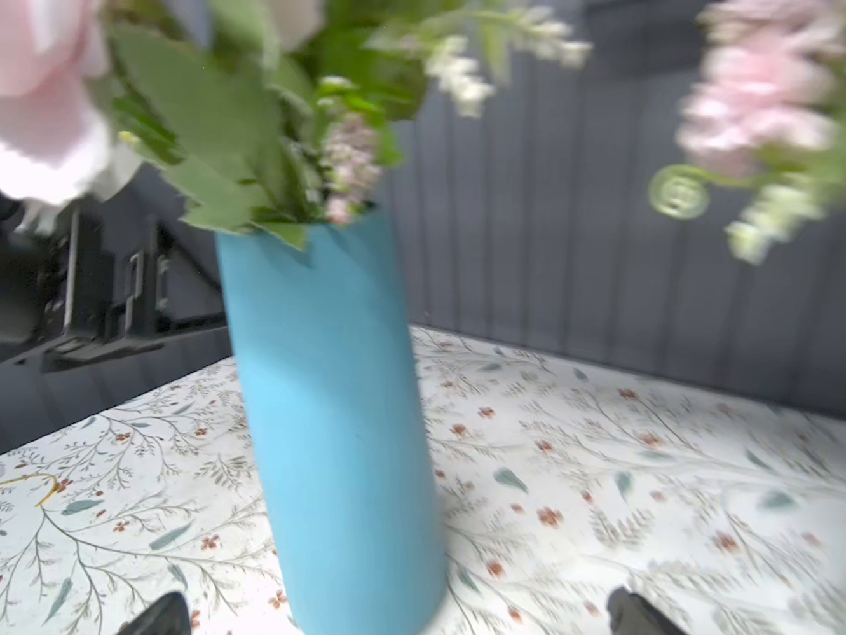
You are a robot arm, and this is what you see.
The blue vase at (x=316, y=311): still ahead of the fingertips after they advance 20 centimetres in the direction they face?
nope
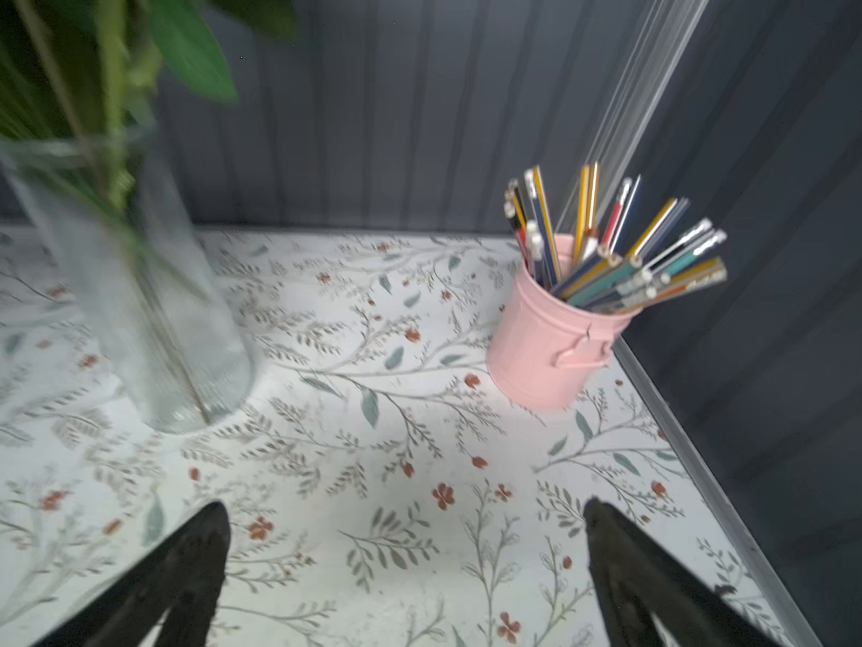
The vase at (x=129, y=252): still ahead of the fingertips after they advance 7 centimetres in the direction they face?
yep
